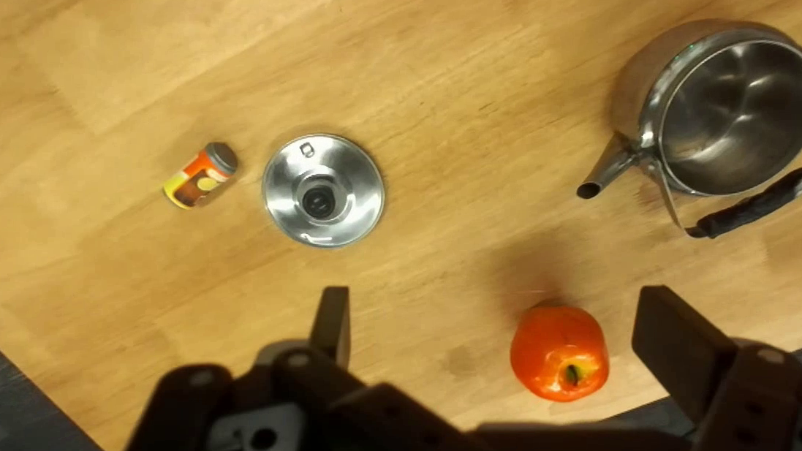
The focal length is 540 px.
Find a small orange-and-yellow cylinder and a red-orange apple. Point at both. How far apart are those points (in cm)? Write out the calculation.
Small orange-and-yellow cylinder: pixel (200, 175), depth ≈ 39.5 cm
Red-orange apple: pixel (560, 354), depth ≈ 40.3 cm
Offset across the image ≈ 29.8 cm
Depth offset = 40.3 − 39.5 = 0.8 cm
Distance = √(offset across the image² + depth offset²) = √(29.8² + 0.8²) = 29.8 cm
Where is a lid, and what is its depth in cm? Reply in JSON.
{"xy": [323, 190], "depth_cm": 40.0}
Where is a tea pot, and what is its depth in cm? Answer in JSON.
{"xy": [656, 91], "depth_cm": 33.2}
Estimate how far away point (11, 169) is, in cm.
42.5
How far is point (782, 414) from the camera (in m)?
0.09
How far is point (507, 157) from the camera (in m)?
0.42
